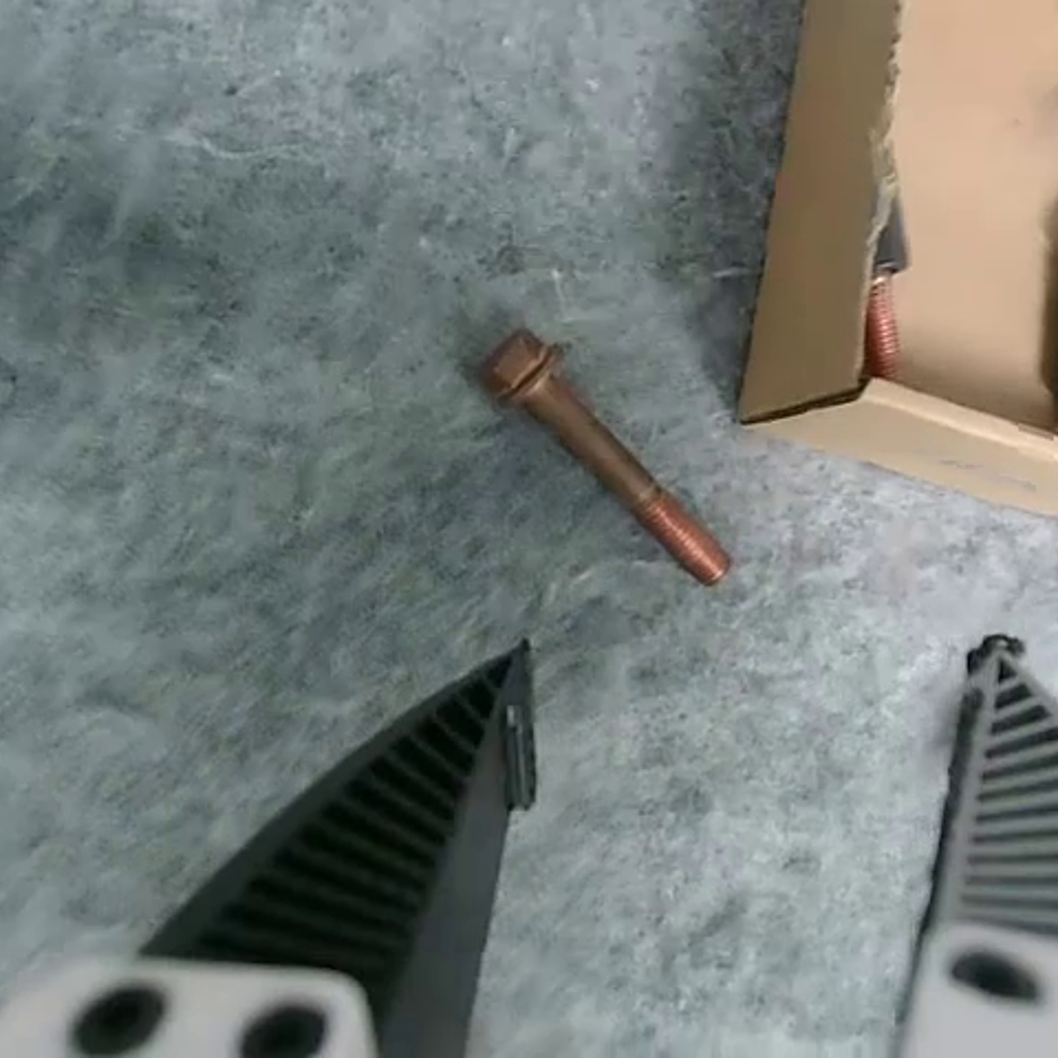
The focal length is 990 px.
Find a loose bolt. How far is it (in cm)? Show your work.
Location: (602, 457)
Edge pixels: (500, 346), (726, 572)
Span in pixels = sqrt((726 - 500)^2 + (572 - 346)^2) = 320 px
Real span ≈ 7.5 cm
Distance = focal length * real span / span in pixels = 990 * 7.5 / 320 = 23.2 cm
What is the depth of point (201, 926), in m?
0.081
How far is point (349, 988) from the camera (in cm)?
7.2
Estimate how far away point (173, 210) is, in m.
0.203
